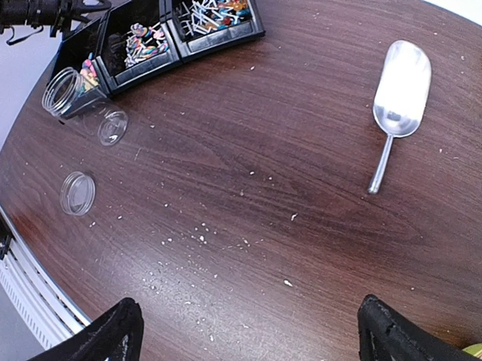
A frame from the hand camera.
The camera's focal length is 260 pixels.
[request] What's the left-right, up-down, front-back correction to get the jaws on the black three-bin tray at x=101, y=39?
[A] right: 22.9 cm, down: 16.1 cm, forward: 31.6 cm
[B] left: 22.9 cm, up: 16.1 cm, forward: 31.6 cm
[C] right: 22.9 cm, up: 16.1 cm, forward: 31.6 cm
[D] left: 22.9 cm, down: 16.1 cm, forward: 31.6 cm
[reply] B
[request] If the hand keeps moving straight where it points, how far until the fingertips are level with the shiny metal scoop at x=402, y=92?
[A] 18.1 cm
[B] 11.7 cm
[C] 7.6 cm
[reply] A
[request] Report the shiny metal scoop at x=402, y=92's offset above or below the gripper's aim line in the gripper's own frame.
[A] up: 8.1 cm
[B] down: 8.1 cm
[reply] A
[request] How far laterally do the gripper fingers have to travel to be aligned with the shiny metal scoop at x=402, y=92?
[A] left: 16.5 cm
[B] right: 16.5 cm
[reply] B
